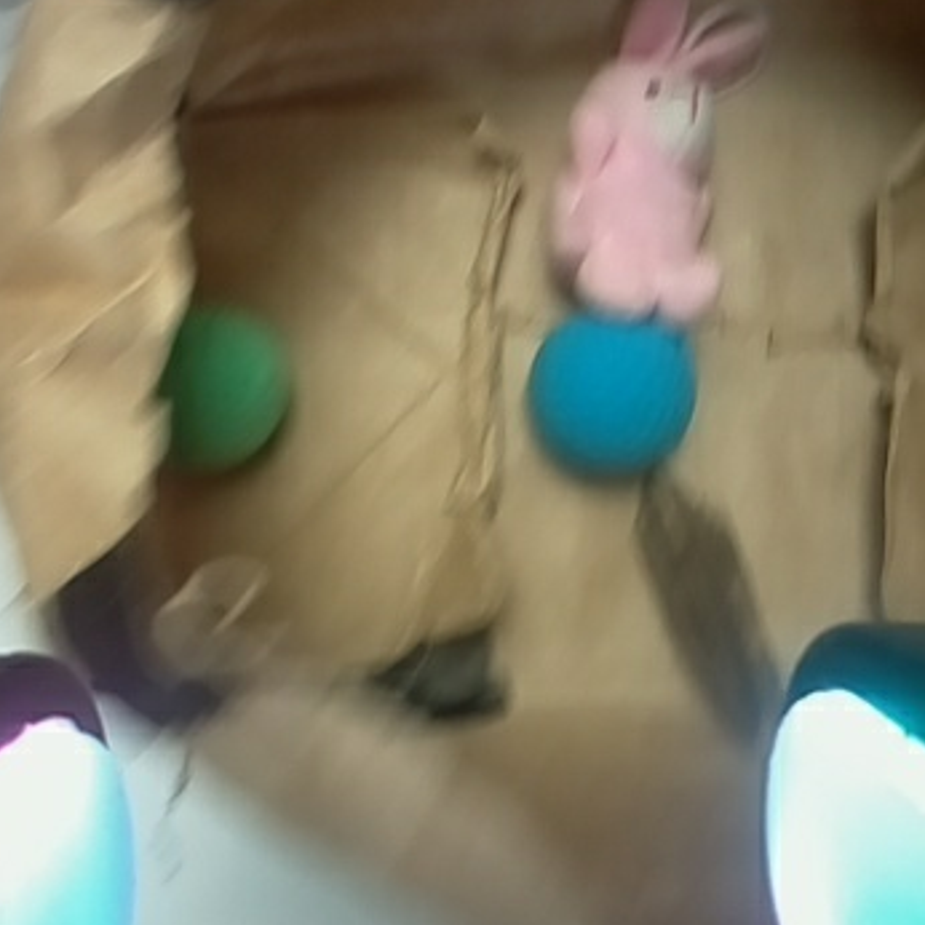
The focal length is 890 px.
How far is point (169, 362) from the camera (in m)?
0.21
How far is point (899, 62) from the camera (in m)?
0.24
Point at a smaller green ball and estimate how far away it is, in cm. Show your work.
Pixel: (225, 386)
Edge pixels: (225, 308), (225, 471)
Span in the image = 471 - 308 = 163 px
Real span ≈ 4.0 cm
Distance = focal length · real span / span in the image = 890 · 4.0 / 163 = 21.8 cm
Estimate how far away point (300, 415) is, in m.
0.24
